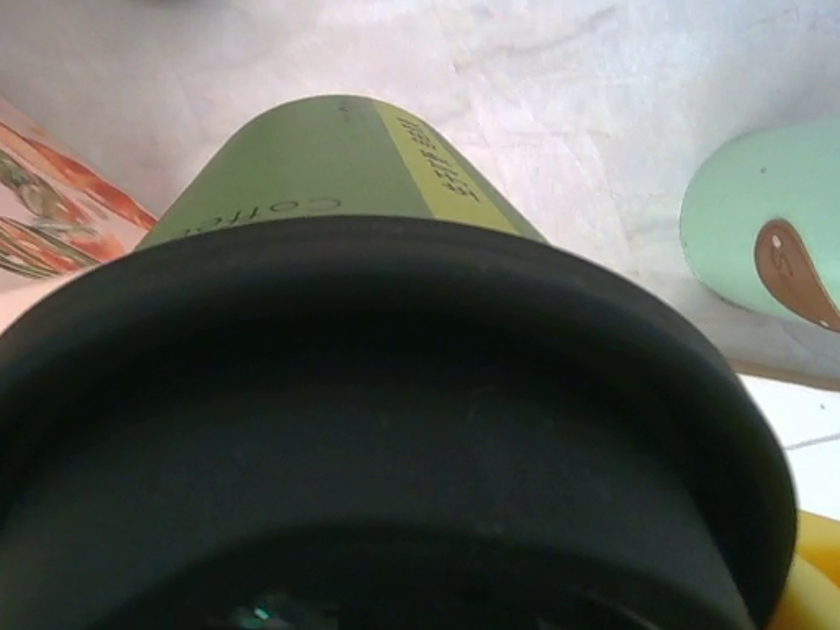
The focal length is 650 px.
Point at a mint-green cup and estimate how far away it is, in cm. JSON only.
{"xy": [786, 231], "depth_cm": 27.8}
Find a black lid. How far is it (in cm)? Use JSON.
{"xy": [361, 419], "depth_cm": 5.4}
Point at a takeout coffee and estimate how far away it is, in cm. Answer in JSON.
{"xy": [344, 190], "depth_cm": 8.0}
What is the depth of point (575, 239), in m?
0.37
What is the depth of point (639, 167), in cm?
36.7
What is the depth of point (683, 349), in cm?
6.0
